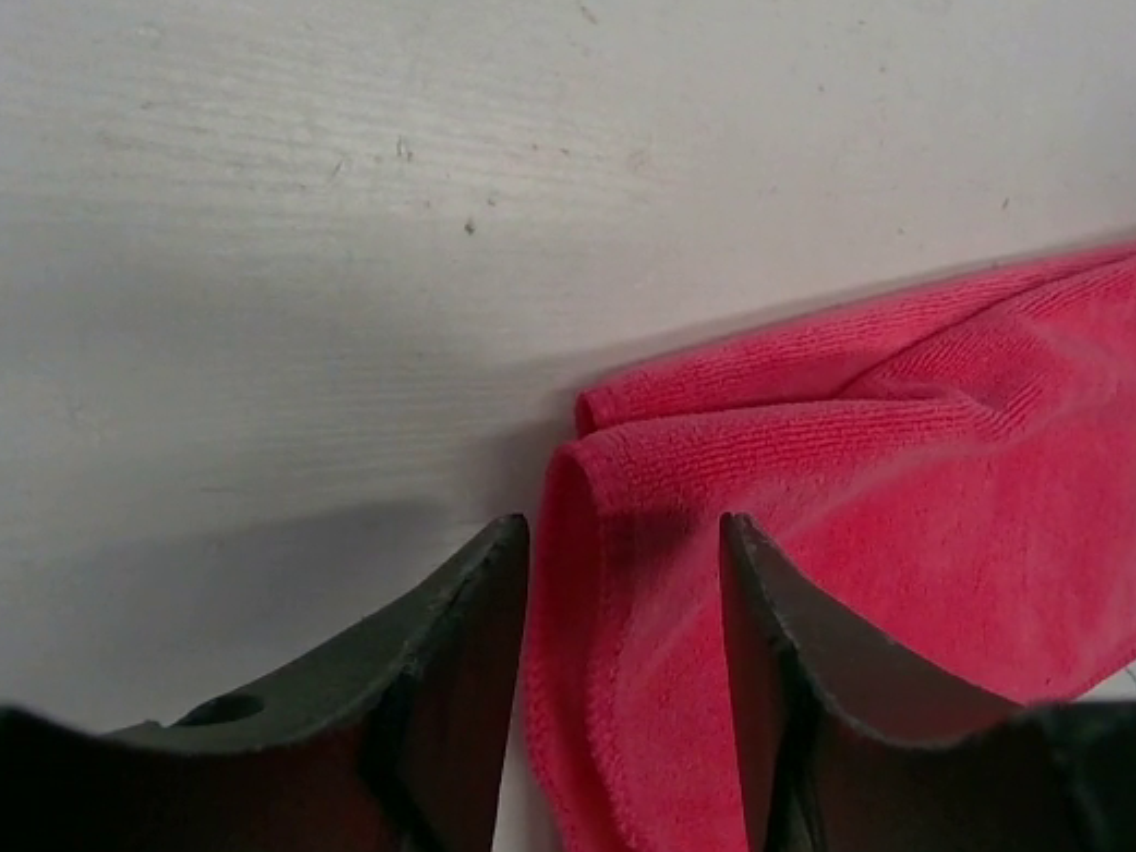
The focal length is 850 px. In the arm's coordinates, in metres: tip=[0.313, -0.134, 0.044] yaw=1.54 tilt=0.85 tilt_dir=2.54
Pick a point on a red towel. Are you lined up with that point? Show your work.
Red towel: pixel (1019, 465)
Spot straight below the gripper: (601, 512)
Offset right in the image ~ 0.138 m
Offset up in the image ~ -0.012 m (measured in the arm's xy plane; from this camera angle, the point appears above the landing spot)
Image right, in the arm's axes = (cos(yaw), sin(yaw)) = (cos(1.54), sin(1.54)) = (0.031, 1.000)
Image up, in the arm's axes = (-sin(yaw), cos(yaw)) = (-1.000, 0.031)
Move = offset right * image right + offset up * image up = 0.138 * (0.031, 1.000) + (-0.012) * (-1.000, 0.031) = (0.016, 0.138) m
New position = tip + move = (0.313, -0.134) + (0.016, 0.138) = (0.329, 0.004) m
Distance to move = sqrt(0.016**2 + 0.138**2) = 0.139 m
Lined up (within 0.02 m)? 0.139 >= 0.02, so no
